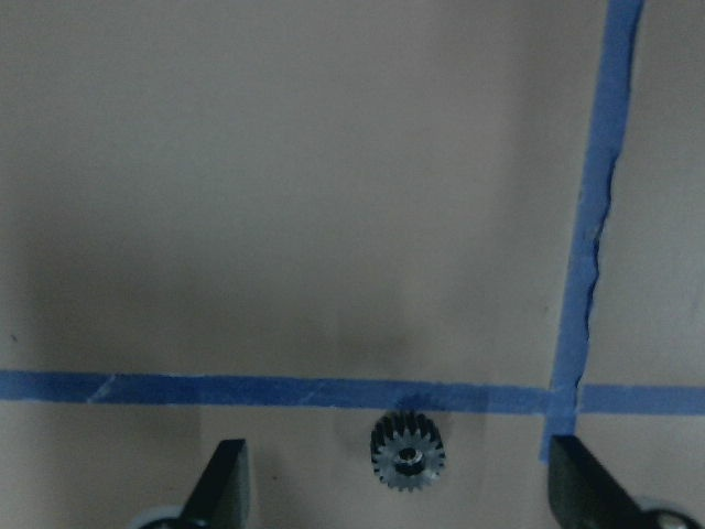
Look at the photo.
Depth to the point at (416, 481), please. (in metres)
~0.151 metres

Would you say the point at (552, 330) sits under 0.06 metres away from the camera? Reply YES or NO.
NO

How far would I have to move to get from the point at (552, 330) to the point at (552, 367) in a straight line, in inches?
~0.5 inches

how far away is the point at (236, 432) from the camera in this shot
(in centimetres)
~15.8 centimetres

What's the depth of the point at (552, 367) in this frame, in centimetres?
~15.6 centimetres

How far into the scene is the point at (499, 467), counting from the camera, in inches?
~6.5 inches

